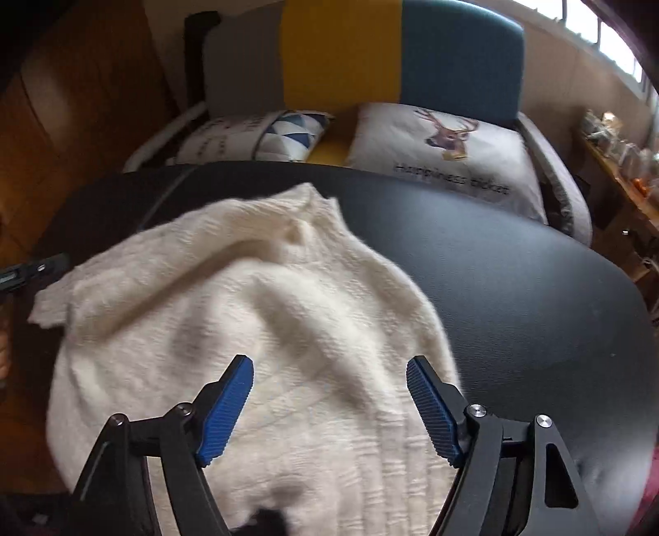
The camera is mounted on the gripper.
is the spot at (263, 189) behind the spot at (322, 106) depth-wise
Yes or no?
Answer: No
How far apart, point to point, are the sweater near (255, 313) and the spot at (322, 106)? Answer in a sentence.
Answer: Between the sweater near (255, 313) and the spot at (322, 106), the distance is 0.775 meters.
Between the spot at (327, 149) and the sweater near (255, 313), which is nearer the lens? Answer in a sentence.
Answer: For the sweater near (255, 313) versus the spot at (327, 149), closer to the camera is the sweater near (255, 313).
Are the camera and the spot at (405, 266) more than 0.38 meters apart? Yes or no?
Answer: No
